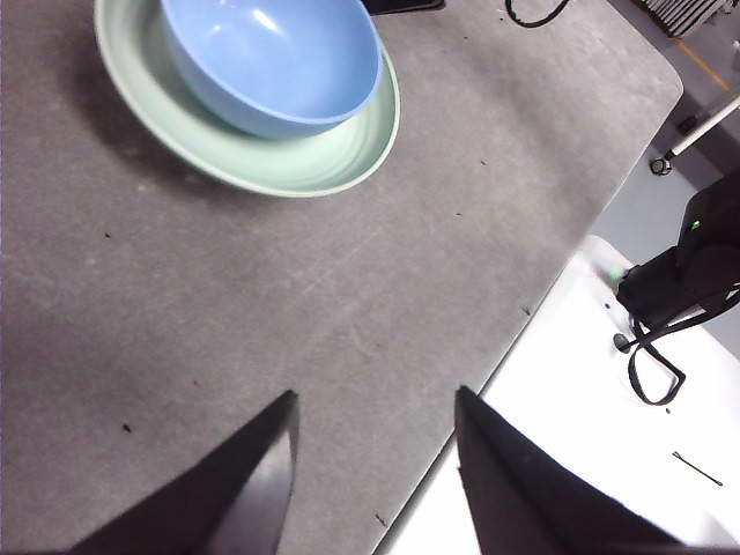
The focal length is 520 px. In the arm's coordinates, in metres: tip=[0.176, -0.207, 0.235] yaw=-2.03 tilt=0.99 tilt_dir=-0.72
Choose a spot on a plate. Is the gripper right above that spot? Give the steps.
Plate: pixel (289, 162)
Spot straight below the gripper: (241, 532)
Error right in the image ≈ -0.002 m
Error up in the image ≈ 0.262 m
Image right, in the arm's axes = (cos(yaw), sin(yaw)) = (cos(-2.03), sin(-2.03)) = (-0.443, -0.896)
Image up, in the arm's axes = (-sin(yaw), cos(yaw)) = (0.896, -0.443)
Move = error right × image right + error up × image up = -0.002 × (-0.443, -0.896) + 0.262 × (0.896, -0.443) = (0.236, -0.114) m
Goal = tip + move = (0.176, -0.207) + (0.236, -0.114) = (0.412, -0.321) m
Length of the move = √(0.236² + (-0.114)²) = 0.262 m
Lined up (within 0.02 m)? 0.262 ≥ 0.02, so no
